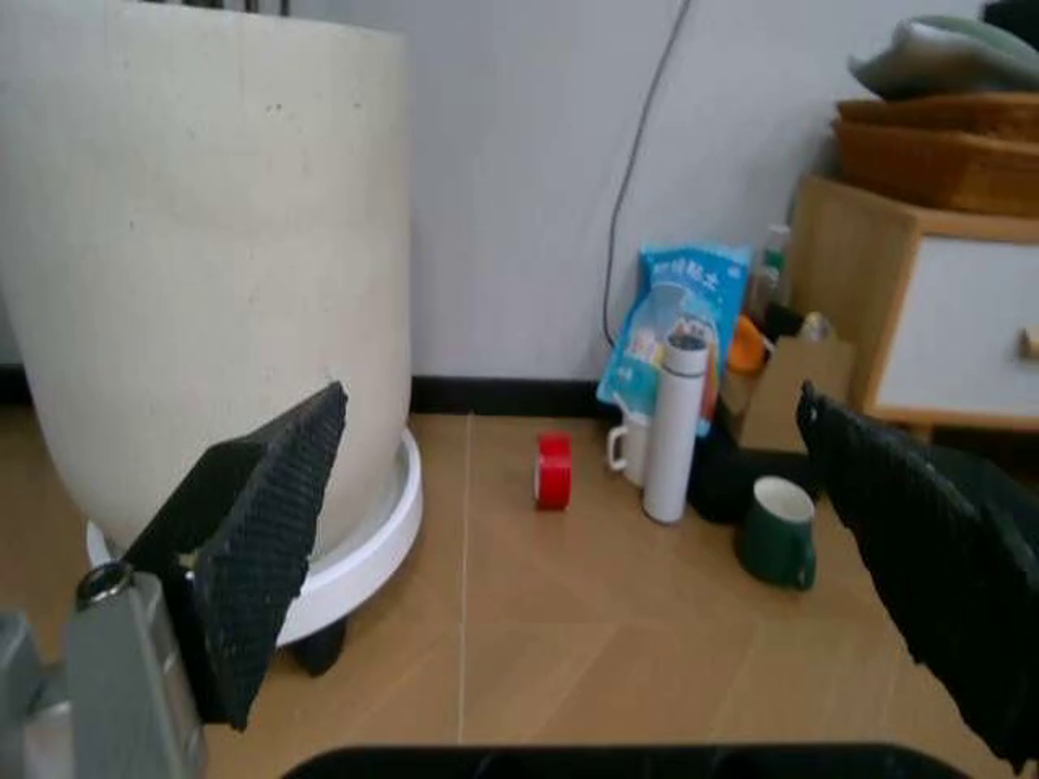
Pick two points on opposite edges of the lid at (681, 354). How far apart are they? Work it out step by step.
Real span ≈ 5.8 cm
Opposite edges: (664, 354), (707, 354)
Span in the image = 707 − 664 = 43 px
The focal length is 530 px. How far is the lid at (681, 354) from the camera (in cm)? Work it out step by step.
Distance from the camera = focal length × real span ÷ span in the image = 530 × 5.8 ÷ 43 = 71.5 cm
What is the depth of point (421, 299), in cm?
100.0
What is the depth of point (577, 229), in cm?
96.9
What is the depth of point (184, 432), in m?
0.449
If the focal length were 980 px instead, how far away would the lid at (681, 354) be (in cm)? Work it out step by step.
Distance from the camera = focal length × real span ÷ span in the image = 980 × 5.8 ÷ 43 = 132.2 cm
